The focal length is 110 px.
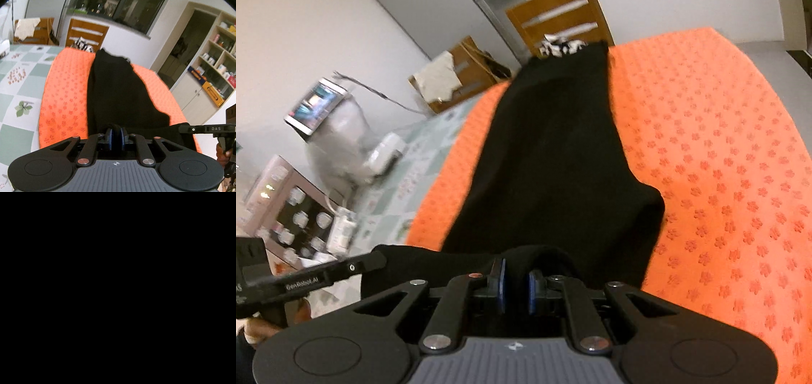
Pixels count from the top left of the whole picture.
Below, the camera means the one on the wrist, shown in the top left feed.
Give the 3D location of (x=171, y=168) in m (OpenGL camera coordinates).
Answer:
(0.032, -0.038, -0.050)

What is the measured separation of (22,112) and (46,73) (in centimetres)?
18.0

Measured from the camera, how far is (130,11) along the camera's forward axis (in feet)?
4.621

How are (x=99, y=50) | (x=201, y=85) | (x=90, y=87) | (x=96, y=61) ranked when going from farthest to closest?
(x=201, y=85) → (x=99, y=50) → (x=96, y=61) → (x=90, y=87)

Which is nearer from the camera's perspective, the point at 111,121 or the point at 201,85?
the point at 111,121

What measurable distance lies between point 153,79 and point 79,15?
1581 millimetres

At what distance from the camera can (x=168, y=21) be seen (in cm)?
149.8

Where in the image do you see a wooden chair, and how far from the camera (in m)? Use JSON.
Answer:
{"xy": [42, 32], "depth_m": 0.688}

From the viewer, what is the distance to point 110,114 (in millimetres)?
276

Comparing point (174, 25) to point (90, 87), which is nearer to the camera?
point (90, 87)

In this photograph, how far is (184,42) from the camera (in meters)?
2.653

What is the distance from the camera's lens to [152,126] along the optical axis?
11.93 inches

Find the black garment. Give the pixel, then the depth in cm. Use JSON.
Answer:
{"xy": [118, 91], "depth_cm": 34.8}

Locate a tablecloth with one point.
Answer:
(19,82)

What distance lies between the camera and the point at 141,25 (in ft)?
5.303

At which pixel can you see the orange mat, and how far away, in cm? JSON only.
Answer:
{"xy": [64, 94], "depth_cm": 29.9}

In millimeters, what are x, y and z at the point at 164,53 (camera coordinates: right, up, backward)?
(1027, 1035, -2024)

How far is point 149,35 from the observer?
1718 millimetres

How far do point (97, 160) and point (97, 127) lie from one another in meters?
0.182

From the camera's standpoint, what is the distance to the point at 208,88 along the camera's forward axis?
104.2cm

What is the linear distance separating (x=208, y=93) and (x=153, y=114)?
4.228 ft
